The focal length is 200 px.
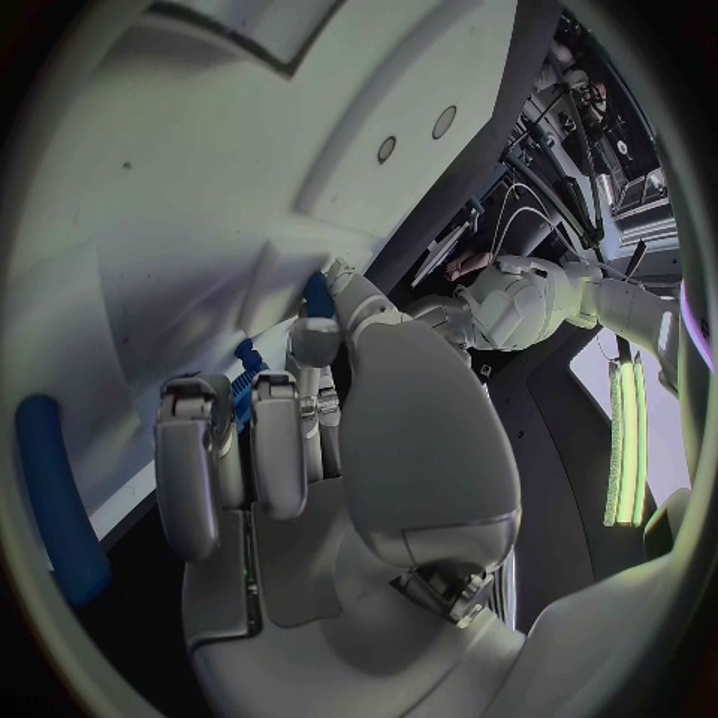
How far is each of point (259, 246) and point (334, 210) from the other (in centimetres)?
3.9

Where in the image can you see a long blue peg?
[60,494]

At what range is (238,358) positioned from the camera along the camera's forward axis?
4.91 inches

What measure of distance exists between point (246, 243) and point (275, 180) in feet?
0.075

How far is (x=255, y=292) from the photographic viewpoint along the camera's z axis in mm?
90

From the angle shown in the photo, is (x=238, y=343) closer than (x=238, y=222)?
No

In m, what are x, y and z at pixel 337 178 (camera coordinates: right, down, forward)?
(-0.007, -0.060, 0.072)

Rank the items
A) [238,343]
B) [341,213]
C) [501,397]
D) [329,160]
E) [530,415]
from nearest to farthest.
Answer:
[329,160], [341,213], [238,343], [530,415], [501,397]

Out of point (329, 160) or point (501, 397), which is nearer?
point (329, 160)

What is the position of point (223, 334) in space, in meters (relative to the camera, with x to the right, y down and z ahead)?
(-0.071, -0.011, 0.096)

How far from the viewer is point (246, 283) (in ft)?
0.277

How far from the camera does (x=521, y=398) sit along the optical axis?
1810mm

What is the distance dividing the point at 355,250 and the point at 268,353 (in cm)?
10.5

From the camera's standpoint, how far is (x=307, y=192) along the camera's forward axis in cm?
7.3

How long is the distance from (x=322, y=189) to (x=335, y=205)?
0.63 inches

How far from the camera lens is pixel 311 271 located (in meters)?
0.120

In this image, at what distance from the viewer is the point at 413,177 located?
0.120m

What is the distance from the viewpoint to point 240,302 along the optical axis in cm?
9.1
